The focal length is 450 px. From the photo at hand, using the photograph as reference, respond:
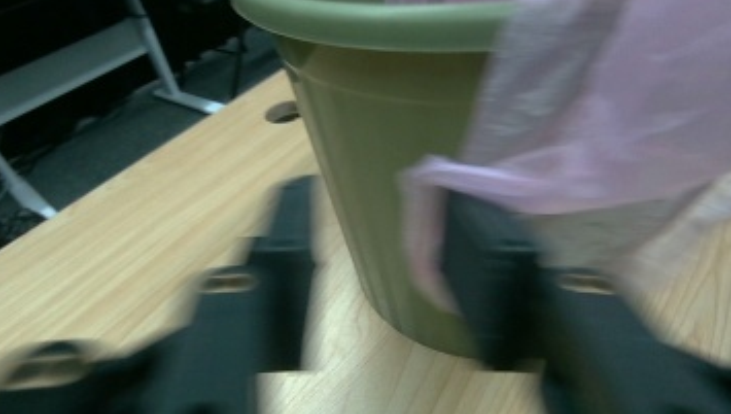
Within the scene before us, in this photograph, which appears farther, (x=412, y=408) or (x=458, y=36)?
(x=412, y=408)

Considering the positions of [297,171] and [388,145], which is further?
[297,171]

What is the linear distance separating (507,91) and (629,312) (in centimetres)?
4.8

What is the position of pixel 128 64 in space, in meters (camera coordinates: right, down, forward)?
(-1.092, -0.655, 2.001)

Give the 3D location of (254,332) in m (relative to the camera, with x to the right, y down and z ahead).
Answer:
(-0.015, 0.017, 0.061)

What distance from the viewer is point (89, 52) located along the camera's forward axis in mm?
1727

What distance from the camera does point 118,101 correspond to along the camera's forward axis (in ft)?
6.72

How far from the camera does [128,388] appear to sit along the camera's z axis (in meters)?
0.06

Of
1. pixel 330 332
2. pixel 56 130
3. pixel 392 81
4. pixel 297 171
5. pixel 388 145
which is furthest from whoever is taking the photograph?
pixel 56 130

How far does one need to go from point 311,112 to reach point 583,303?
13.2cm

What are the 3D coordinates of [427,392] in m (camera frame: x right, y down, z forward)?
(0.033, 0.099, 0.241)

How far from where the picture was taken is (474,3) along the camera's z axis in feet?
0.37

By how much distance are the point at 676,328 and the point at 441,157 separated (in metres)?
0.20

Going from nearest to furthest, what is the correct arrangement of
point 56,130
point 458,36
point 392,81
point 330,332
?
point 458,36 → point 392,81 → point 330,332 → point 56,130

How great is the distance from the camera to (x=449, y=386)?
24.2cm

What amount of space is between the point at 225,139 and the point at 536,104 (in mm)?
424

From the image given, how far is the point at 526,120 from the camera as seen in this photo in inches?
3.72

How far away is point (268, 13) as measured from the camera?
13.9 cm

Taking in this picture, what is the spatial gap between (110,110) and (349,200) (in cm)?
222.5

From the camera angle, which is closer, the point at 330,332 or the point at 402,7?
the point at 402,7

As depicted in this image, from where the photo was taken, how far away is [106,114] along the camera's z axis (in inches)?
79.59

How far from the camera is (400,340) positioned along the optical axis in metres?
0.27

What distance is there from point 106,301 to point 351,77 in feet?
0.92
